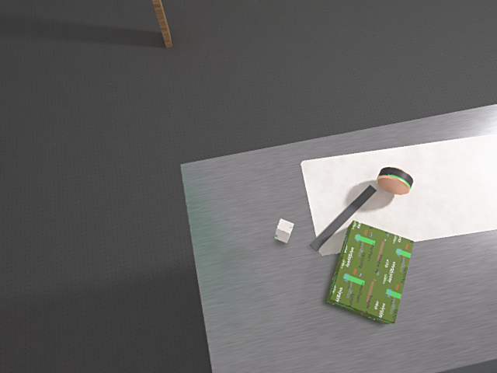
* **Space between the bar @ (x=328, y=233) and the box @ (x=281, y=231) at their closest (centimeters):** 5.4 cm
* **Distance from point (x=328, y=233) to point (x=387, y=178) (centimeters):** 20.0 cm
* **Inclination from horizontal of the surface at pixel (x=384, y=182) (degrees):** 90°
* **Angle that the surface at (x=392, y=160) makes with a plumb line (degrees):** 90°
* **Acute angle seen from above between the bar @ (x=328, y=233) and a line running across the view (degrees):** 44°
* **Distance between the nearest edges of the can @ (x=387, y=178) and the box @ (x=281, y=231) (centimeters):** 25.9 cm
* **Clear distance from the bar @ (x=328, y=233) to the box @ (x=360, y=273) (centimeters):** 1.2 cm
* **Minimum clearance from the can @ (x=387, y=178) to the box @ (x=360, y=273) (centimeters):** 12.1 cm
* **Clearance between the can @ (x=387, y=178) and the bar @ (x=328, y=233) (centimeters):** 1.2 cm
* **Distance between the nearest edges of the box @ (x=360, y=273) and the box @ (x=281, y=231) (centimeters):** 13.2 cm
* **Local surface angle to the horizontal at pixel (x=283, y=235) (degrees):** 89°
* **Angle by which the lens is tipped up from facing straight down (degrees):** 21°
